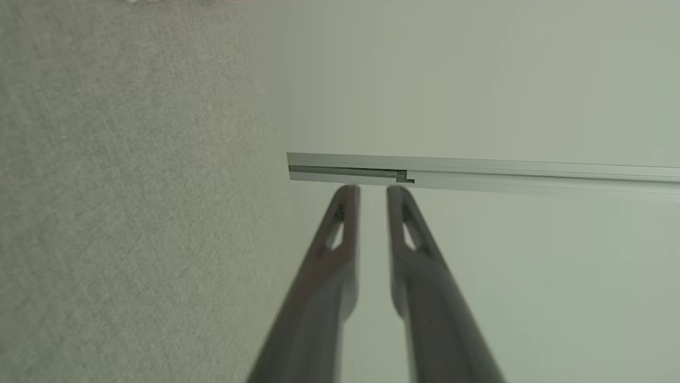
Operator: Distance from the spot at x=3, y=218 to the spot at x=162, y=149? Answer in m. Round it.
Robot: About 0.08 m
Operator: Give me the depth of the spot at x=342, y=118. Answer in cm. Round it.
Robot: About 72 cm
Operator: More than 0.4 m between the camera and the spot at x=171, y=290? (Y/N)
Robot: N
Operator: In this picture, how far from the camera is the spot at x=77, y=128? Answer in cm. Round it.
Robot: About 17 cm
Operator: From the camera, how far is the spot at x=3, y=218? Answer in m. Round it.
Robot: About 0.14 m
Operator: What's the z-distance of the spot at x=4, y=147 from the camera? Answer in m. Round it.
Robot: About 0.14 m
